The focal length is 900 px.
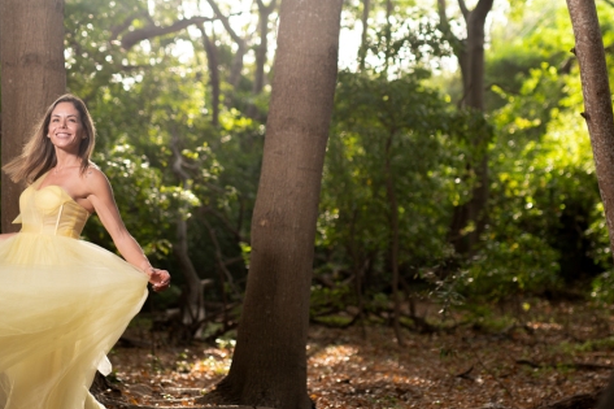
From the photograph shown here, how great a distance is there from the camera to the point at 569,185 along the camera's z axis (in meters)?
17.3

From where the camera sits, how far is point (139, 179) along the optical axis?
11.5 metres

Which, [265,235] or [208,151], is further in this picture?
[208,151]

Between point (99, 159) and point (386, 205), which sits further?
point (386, 205)

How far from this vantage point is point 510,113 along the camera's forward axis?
75.6 ft

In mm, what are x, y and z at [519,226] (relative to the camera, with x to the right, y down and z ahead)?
(4063, 421, 17228)

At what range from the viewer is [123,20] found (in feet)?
49.1

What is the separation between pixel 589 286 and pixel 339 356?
27.1ft

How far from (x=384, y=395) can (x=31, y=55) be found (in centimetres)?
511

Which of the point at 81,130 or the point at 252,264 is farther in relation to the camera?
the point at 252,264

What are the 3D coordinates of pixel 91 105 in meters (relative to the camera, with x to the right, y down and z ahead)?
(-3.41, -1.56, 14.20)

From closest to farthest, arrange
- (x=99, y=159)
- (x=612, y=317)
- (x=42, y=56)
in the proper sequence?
(x=42, y=56), (x=99, y=159), (x=612, y=317)

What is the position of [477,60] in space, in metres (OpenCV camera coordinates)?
(3.45, -2.93, 18.33)

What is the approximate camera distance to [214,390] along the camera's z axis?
7176 millimetres

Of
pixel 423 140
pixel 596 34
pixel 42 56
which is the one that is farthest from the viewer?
pixel 423 140

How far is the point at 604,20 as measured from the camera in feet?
98.7

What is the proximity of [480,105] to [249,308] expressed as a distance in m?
12.2

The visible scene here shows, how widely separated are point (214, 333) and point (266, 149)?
7695mm

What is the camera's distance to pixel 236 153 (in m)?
16.6

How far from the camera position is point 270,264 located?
6.99 metres

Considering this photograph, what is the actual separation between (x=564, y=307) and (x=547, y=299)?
637 mm

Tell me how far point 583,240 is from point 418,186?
6956mm

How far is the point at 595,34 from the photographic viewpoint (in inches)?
200
